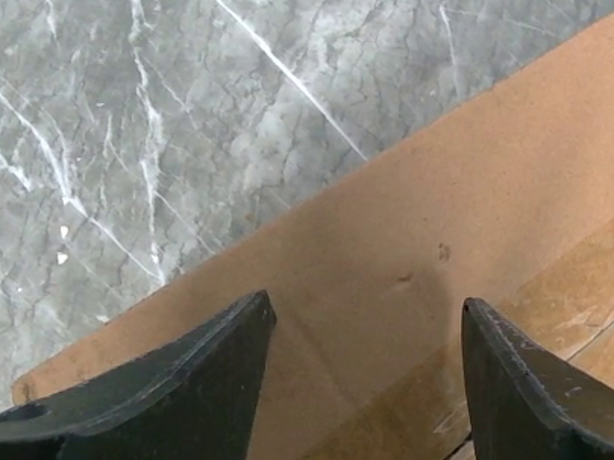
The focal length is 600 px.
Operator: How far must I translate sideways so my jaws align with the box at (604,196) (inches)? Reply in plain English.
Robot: From here, 2.9 inches right.
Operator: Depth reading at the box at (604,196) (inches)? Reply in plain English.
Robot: Approximately 7.2 inches.
